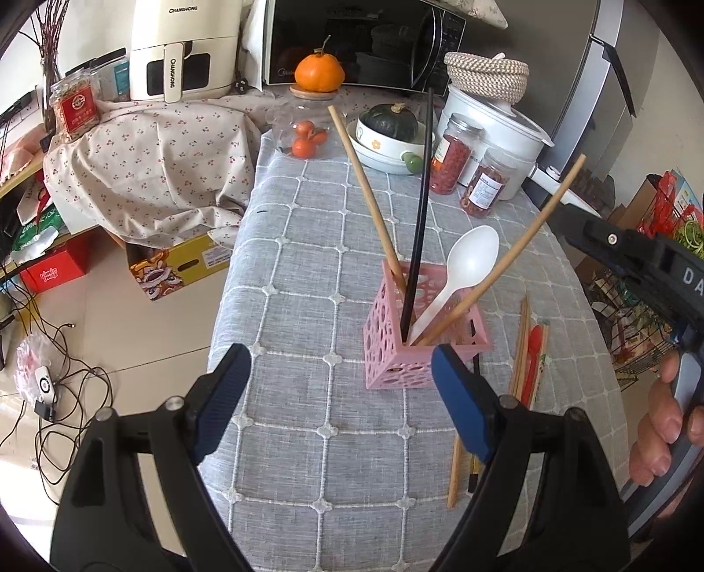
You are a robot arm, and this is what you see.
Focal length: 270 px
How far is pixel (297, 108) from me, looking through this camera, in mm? 387 millimeters.
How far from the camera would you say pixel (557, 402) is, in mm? 233 millimeters.
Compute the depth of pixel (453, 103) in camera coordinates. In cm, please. 39.7 centimeters.
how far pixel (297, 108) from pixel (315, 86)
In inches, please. 2.1 inches.
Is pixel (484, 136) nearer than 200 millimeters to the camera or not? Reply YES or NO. NO.
